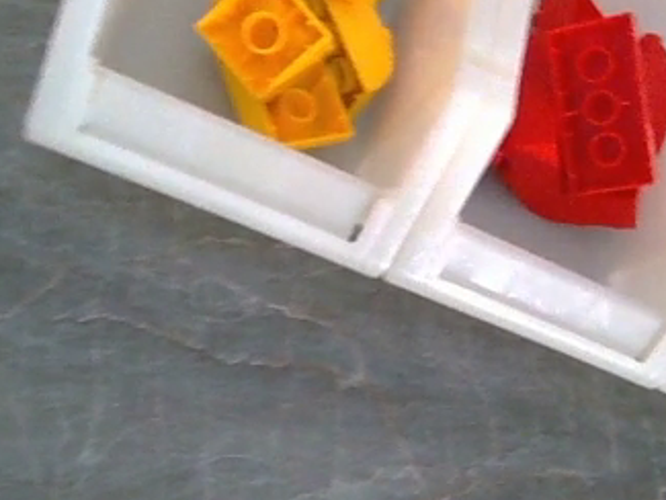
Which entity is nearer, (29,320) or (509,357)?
(29,320)

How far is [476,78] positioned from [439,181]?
33mm

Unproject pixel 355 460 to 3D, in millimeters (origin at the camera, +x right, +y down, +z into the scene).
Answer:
(8, 72, 273)

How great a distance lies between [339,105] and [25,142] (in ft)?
0.349

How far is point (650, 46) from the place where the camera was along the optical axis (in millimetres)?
326

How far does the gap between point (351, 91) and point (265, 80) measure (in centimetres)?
3.9

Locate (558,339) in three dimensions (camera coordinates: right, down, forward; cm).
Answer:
(8.2, 3.2, 28.7)

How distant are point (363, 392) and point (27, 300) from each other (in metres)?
0.115

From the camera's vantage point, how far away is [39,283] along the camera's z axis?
254mm

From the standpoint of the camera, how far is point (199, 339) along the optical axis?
267 mm

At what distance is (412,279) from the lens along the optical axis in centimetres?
27.1

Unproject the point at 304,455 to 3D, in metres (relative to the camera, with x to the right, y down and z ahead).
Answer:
(-0.009, 0.069, 0.267)

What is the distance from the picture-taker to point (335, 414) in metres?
0.276

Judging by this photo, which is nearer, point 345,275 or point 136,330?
point 136,330

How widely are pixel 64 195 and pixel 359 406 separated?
122mm

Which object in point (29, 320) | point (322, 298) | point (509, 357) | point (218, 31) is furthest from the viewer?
point (509, 357)

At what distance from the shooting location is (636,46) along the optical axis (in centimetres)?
29.9

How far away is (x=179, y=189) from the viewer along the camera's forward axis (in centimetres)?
25.2

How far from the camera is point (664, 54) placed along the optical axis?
331 mm

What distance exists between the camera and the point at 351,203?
25.8 centimetres

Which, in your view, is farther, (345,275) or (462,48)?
(345,275)

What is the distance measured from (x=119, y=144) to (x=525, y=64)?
0.537 feet

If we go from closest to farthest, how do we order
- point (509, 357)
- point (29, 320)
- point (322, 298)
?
point (29, 320) < point (322, 298) < point (509, 357)
